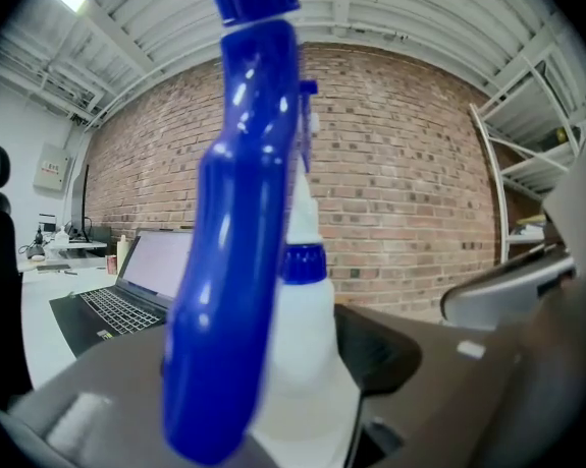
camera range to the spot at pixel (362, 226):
61.5 cm
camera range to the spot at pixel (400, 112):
61.4 cm
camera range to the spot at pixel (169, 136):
71.7 cm
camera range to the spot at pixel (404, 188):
60.6 cm
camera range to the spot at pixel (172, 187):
69.6 cm
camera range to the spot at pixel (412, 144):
60.7 cm
